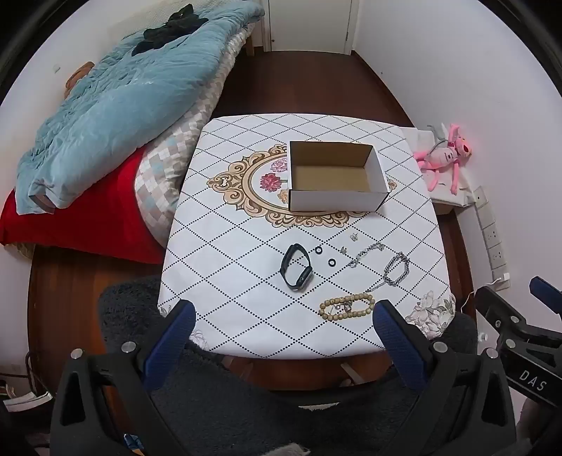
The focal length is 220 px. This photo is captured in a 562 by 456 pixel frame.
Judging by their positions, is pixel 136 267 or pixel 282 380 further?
pixel 136 267

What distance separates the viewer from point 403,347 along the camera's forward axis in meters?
0.073

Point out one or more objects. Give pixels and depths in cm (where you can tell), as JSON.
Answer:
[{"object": "pink plush toy", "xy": [445, 155], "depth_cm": 67.7}, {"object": "chunky silver chain bracelet", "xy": [396, 269]}, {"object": "thin silver chain", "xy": [365, 253]}, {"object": "dark fuzzy seat", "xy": [246, 396], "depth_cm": 24.6}, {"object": "wooden bead bracelet", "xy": [347, 306]}, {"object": "black smartwatch", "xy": [297, 266], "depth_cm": 35.7}]

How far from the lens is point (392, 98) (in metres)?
1.164

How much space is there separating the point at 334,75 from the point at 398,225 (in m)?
1.632

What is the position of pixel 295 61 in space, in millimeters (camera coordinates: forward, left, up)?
(1464, -114, 1610)

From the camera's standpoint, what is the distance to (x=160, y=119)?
0.401 m

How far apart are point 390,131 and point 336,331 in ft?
1.701

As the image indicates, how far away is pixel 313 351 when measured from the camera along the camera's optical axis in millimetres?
304

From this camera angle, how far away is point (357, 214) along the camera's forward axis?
1.286 feet

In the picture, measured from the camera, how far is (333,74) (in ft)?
4.471

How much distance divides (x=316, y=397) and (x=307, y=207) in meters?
0.347

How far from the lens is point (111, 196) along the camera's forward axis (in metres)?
0.374

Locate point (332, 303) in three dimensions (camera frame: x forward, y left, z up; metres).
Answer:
(0.330, -0.079, -0.105)

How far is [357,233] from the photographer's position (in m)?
0.376

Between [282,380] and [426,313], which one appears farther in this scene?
[282,380]

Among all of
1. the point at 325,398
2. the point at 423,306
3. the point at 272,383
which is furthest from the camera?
the point at 272,383

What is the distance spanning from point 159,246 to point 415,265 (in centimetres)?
58.9
